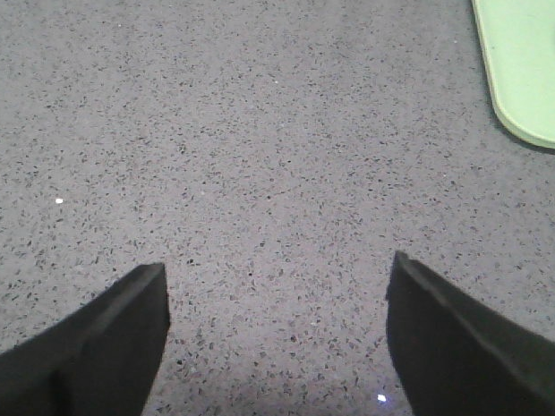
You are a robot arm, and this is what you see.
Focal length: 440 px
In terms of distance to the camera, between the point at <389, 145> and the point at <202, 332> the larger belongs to the point at <389, 145>.
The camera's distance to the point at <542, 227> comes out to 275 mm.
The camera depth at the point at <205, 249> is 244 mm.
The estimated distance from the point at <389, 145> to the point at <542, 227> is 106 mm.
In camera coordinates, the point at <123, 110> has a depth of 295 mm.
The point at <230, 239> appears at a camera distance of 249 mm.
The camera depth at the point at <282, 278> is 238 mm.
